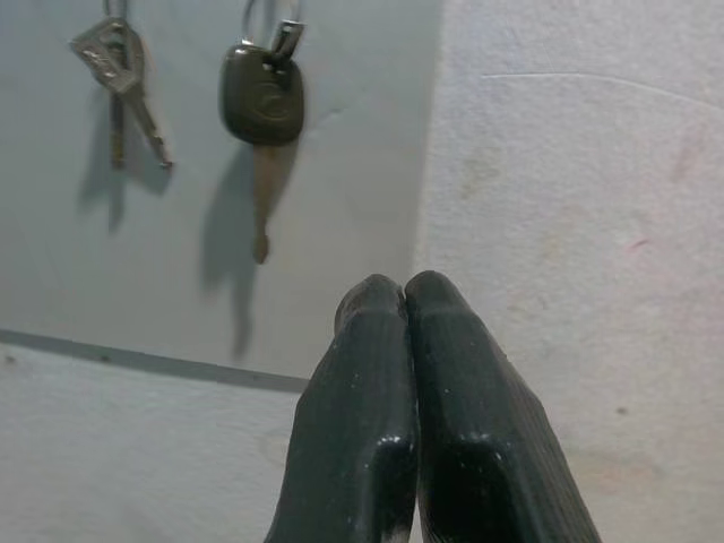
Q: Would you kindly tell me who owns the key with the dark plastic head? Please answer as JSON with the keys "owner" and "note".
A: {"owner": null, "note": "The photo can't show who owns the key."}
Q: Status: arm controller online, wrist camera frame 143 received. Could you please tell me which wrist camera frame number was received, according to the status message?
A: Frame 143
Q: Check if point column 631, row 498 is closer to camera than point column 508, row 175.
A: no
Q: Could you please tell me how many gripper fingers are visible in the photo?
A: Two fingers
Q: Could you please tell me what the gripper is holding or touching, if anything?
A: The gripper doesn't appear to be holding anything; its fingers are closed together.
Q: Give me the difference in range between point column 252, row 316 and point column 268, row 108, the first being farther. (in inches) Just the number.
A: 2.0
